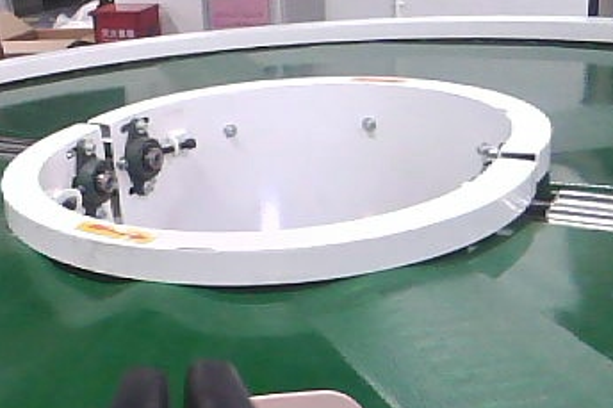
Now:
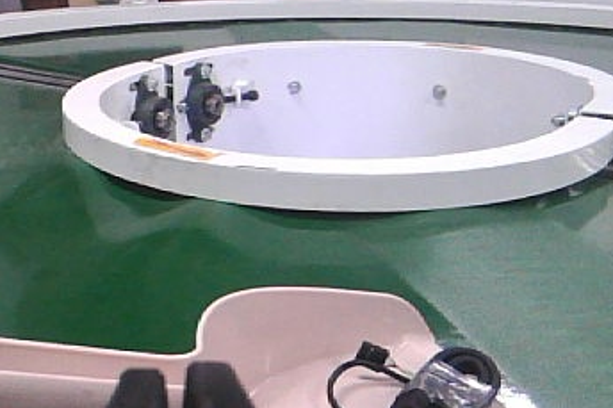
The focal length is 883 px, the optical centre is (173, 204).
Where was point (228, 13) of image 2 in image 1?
[160, 50]
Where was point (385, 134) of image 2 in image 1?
[322, 169]
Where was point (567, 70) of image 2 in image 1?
[487, 101]
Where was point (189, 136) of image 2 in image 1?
[132, 190]
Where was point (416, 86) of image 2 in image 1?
[347, 120]
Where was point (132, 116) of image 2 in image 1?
[73, 183]
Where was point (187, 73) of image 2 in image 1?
[124, 130]
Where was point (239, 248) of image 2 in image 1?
[185, 335]
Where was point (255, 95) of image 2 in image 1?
[193, 143]
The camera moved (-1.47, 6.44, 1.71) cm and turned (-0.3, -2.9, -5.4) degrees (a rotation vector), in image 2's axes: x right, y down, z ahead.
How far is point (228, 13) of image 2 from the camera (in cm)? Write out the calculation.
Same point in image 1: (160, 50)
Lens distortion: small
Corrected for the turn = (160, 50) rotated by (0.3, 2.9, 5.4) degrees = (219, 47)
Shift in y = 47 - 13 = 34 px
Pixels from centre = 47 - 204 = -157 px
Depth = (focal length * move down - pixels from centre * move ahead) / shift = (883 * 6.44 - (-157) * 1.71) / 34 = (5686.52 - (-268.47)) / 34 = 5954.99 / 34 = 175.1 cm
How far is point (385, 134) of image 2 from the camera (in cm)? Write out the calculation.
Same point in image 1: (322, 169)
Lens distortion: small
Corrected for the turn = (322, 169) rotated by (0.3, 2.9, 5.4) degrees = (371, 180)
Shift in y = 180 - 134 = 46 px
Pixels from centre = 180 - 204 = -24 px
Depth = (focal length * move down - pixels from centre * move ahead) / shift = (883 * 6.44 - (-24) * 1.71) / 46 = (5686.52 - (-41.04)) / 46 = 5727.56 / 46 = 124.5 cm
